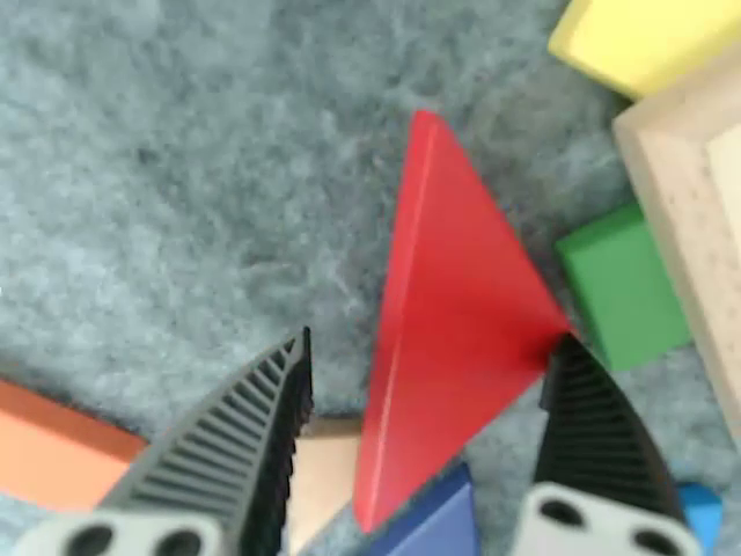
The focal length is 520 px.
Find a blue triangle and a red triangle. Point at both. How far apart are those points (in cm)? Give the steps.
Blue triangle: pixel (438, 526), depth ≈ 13.5 cm
Red triangle: pixel (471, 321), depth ≈ 10.7 cm
Offset across the image ≈ 5.5 cm
Depth offset = 13.5 − 10.7 = 2.8 cm
Total distance = √(offset across the image² + depth offset²) = √(5.5² + 2.8²) = 6.2 cm
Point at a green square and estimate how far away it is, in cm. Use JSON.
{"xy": [633, 317], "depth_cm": 11.2}
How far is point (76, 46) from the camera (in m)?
0.093
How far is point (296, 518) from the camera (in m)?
0.132
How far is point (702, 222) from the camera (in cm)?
9.3
